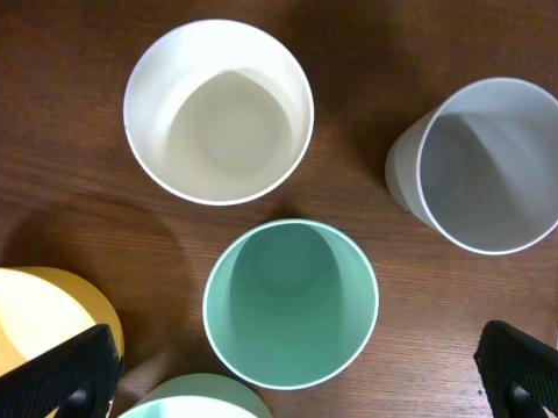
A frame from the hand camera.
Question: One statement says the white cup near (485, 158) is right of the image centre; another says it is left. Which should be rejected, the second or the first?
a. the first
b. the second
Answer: b

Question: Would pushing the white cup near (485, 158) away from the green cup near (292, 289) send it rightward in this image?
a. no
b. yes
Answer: b

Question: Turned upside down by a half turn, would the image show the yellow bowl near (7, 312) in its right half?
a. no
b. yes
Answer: b

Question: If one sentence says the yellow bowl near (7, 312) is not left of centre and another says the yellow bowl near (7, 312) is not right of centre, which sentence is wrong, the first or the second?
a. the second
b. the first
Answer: b

